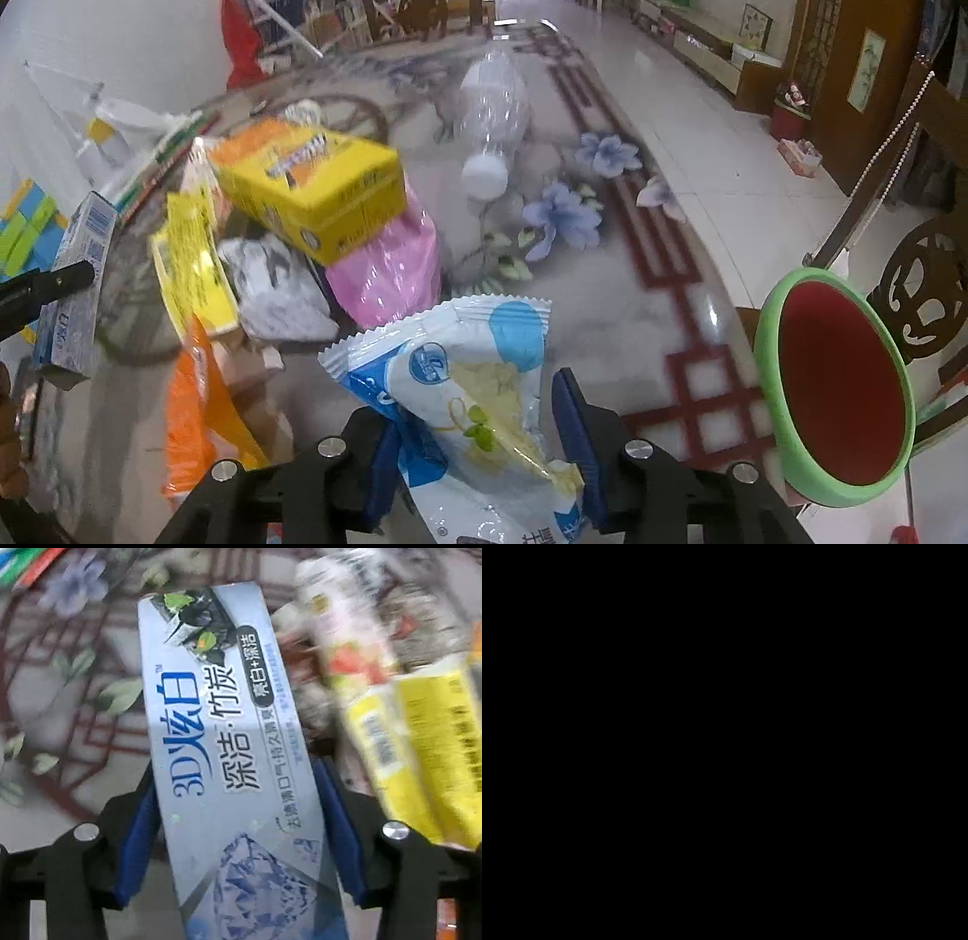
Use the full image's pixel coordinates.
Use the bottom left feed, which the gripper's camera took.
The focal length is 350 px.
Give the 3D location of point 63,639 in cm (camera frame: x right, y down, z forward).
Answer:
(-14.8, -8.1, 25.2)

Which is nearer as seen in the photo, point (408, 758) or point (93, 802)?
point (408, 758)

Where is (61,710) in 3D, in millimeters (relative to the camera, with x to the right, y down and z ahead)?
(-128, -19, 224)

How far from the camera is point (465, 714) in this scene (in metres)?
0.174

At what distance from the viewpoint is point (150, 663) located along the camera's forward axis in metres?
0.101

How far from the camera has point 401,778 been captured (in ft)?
0.584

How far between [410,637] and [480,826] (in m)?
0.155

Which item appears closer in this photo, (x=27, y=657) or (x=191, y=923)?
(x=191, y=923)

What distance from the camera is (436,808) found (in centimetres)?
17.2

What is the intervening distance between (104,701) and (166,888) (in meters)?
0.133

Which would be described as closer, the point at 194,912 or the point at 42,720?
the point at 194,912

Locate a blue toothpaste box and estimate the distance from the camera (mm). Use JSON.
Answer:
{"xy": [239, 786], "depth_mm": 97}

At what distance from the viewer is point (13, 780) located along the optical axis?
0.644 ft

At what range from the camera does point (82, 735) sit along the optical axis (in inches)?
8.60

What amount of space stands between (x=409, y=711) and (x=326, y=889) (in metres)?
0.117

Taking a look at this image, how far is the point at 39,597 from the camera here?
269 millimetres

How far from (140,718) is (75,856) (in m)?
0.168

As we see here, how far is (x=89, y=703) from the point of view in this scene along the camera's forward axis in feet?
0.754
